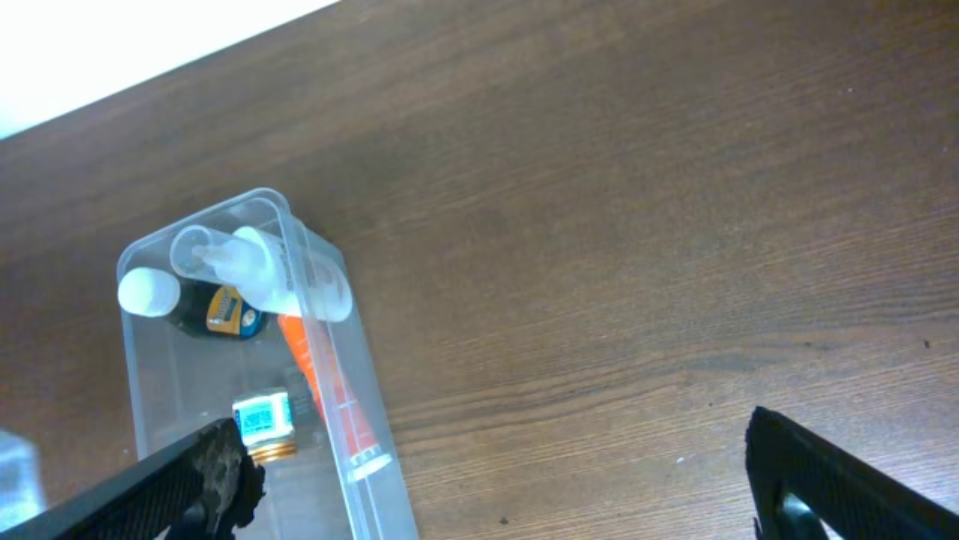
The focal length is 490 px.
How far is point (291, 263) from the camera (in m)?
0.312
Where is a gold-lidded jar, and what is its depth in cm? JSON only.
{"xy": [261, 407], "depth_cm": 35.8}
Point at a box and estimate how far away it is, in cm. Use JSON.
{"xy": [301, 504], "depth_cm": 37.2}
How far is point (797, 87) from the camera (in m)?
0.360
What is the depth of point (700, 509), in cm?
31.5
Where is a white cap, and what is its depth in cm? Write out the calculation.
Position in the image: (147, 291)
Opposite edges: (148, 267), (148, 315)
Size in the image = 315 - 267 = 48 px
Physical size: about 3.1 cm
Depth = focal length * physical size / size in the image = 490 * 3.1 / 48 = 31.6 cm
